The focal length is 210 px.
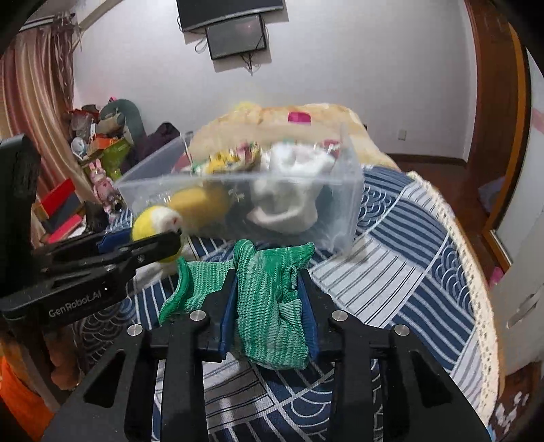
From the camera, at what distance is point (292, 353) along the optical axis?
0.259ft

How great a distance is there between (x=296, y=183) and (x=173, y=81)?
5.525 feet

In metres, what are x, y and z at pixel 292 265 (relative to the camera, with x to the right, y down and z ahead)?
(0.014, 0.021, 0.112)

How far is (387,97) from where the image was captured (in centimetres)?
118.3

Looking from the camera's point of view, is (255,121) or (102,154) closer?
(255,121)

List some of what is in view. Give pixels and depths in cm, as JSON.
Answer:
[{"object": "white cloth", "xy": [289, 200], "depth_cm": 15.0}]

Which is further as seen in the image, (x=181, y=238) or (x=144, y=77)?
(x=144, y=77)

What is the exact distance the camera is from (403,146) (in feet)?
4.680

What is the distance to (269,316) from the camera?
88mm

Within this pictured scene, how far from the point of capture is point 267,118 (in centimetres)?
70.5

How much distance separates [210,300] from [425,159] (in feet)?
6.943

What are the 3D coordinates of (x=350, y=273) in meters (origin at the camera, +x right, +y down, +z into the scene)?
(0.068, 0.038, 0.155)

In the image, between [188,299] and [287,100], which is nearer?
[188,299]

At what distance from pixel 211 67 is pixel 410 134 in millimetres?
1664

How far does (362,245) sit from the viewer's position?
0.175m

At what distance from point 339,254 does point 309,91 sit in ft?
4.857

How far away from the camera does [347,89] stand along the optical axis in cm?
120.3

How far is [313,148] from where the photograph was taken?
189mm
